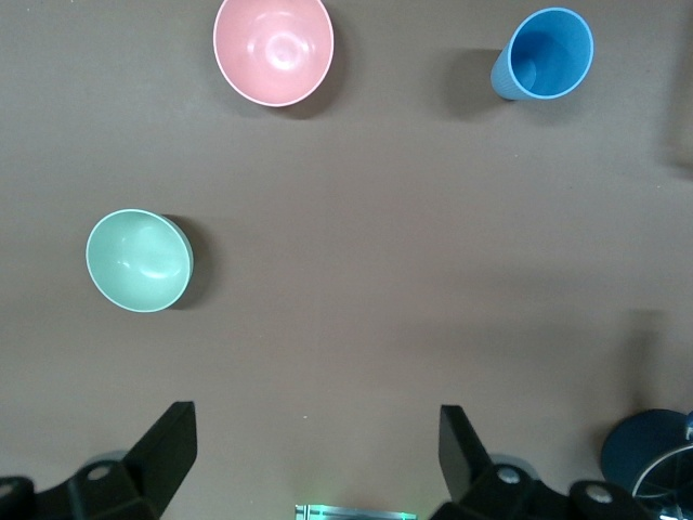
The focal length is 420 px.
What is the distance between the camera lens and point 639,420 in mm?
587

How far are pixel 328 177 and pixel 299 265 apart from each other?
0.127 meters

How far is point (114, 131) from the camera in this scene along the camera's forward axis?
546mm

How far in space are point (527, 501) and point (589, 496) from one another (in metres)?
0.014

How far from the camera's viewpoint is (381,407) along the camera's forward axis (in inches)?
24.48

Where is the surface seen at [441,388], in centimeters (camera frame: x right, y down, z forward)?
(13.4, 18.5, 61.0)

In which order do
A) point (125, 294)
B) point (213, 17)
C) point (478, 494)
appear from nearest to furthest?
point (478, 494), point (213, 17), point (125, 294)

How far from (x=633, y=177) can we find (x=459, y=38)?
11.15 inches

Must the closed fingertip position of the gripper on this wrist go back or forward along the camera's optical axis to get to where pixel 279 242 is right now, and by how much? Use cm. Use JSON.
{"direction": "forward", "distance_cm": 40.7}

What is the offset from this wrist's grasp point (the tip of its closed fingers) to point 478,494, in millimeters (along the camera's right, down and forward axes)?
(41, -5, -66)

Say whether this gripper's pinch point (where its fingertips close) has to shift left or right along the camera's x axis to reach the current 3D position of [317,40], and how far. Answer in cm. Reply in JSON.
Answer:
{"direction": "left", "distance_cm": 2.6}

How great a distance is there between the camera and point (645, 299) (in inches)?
22.30

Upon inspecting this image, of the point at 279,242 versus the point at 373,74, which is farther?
the point at 279,242

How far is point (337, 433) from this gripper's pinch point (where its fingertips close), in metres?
0.513

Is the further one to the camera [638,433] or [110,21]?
[638,433]

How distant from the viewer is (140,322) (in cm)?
60.9

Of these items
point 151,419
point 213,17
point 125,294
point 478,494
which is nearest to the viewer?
point 478,494

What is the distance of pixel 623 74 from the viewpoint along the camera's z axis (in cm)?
50.4

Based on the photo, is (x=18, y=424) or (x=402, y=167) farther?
(x=18, y=424)

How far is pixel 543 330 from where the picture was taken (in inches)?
22.95

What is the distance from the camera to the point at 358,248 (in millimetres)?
568

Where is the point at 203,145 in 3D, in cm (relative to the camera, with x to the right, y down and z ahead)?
(-19.1, -15.2, 54.6)

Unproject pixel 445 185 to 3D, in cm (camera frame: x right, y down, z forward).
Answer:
(12.5, -9.8, 54.4)

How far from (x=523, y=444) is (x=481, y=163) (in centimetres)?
42.2

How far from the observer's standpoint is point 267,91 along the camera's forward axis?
50.3cm

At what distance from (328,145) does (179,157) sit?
0.652 ft

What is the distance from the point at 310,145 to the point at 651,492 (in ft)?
2.058
